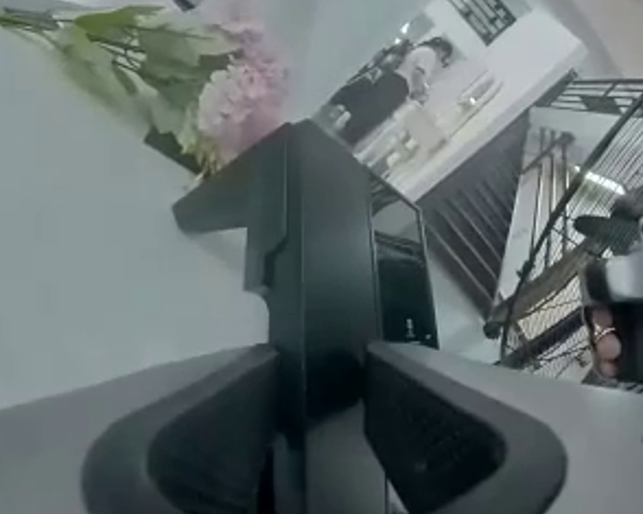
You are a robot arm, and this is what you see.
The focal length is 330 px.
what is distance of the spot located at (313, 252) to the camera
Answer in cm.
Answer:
11.7
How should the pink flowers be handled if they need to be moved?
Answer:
Gently, by the stems
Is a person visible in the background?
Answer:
Yes
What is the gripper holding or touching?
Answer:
A black, angular object
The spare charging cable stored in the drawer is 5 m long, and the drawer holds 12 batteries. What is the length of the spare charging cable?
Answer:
5 m
